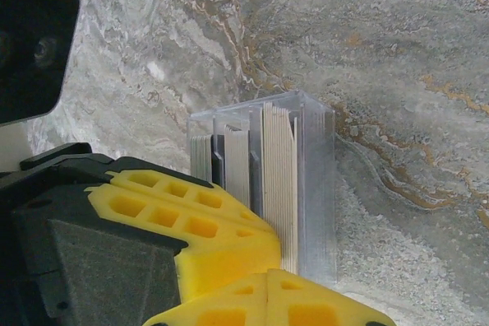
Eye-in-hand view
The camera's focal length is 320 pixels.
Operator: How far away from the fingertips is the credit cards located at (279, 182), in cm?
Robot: That's about 3.9 cm.
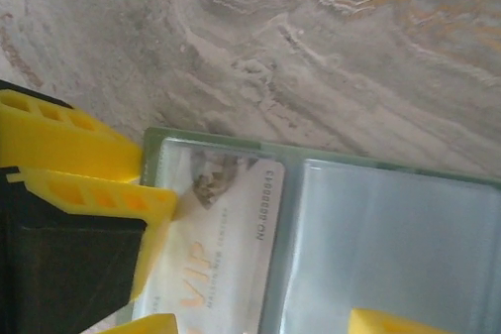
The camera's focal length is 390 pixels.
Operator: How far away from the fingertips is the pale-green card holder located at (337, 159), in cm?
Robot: That's about 6.3 cm.
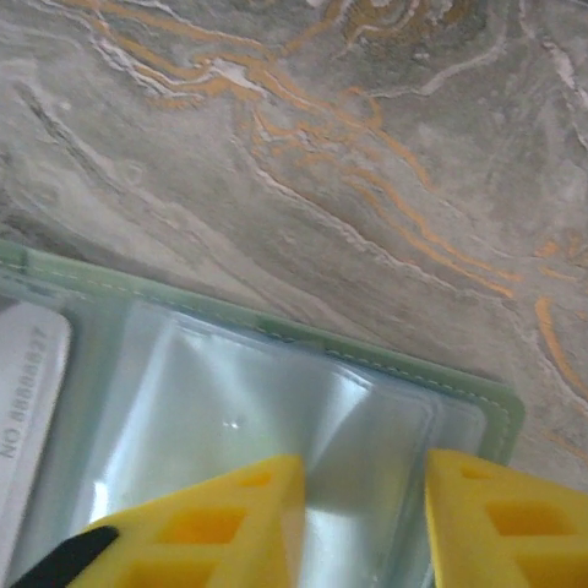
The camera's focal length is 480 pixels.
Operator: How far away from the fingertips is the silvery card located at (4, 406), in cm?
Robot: That's about 7.0 cm.
